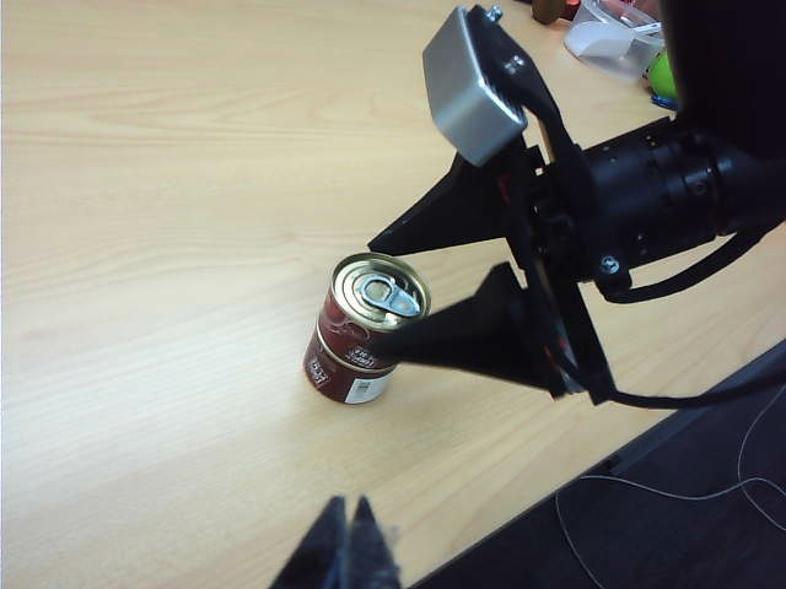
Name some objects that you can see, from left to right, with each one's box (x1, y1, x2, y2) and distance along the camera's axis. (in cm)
1. red tin can: [303, 253, 430, 404]; 28.5 cm
2. clear plastic container: [565, 0, 664, 81]; 92.2 cm
3. green ball: [647, 53, 678, 101]; 91.4 cm

